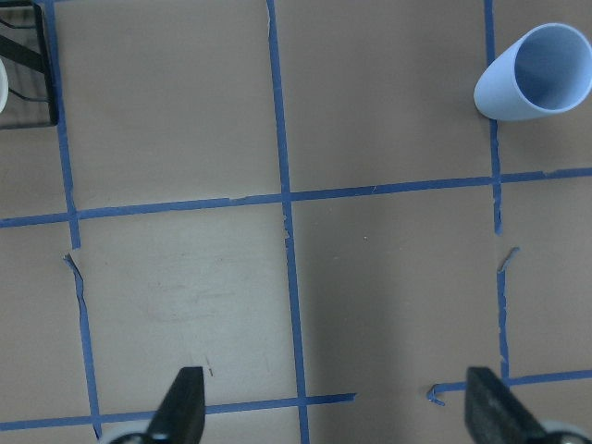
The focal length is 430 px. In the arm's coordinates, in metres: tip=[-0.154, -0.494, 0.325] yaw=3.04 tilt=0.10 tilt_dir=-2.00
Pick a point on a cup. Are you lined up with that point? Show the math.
Cup: at (541, 76)
Spot straight below the gripper: (303, 267)
Gap right in the picture: about 0.251 m
Gap up in the picture: about 0.198 m
Picture right, in the arm's axes = (cos(yaw), sin(yaw)) = (cos(3.04), sin(3.04)) = (-0.995, 0.101)
Picture up, in the arm's axes = (-sin(yaw), cos(yaw)) = (-0.101, -0.995)
Move = gap right * picture right + gap up * picture up = 0.251 * (-0.995, 0.101) + 0.198 * (-0.101, -0.995) = (-0.270, -0.172) m
Goal = tip + move = (-0.154, -0.494) + (-0.270, -0.172) = (-0.424, -0.666) m
Length of the move = sqrt((-0.270)^2 + (-0.172)^2) = 0.320 m
Lined up (within 0.02 m)? 0.320 >= 0.02, so no
